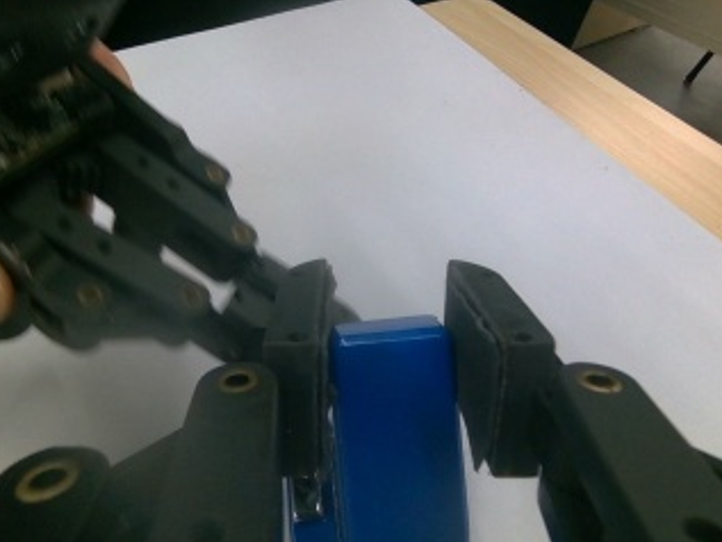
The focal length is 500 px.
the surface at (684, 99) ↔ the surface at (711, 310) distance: 1.54 m
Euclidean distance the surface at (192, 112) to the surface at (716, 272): 0.32 m
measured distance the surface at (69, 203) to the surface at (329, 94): 0.25 m
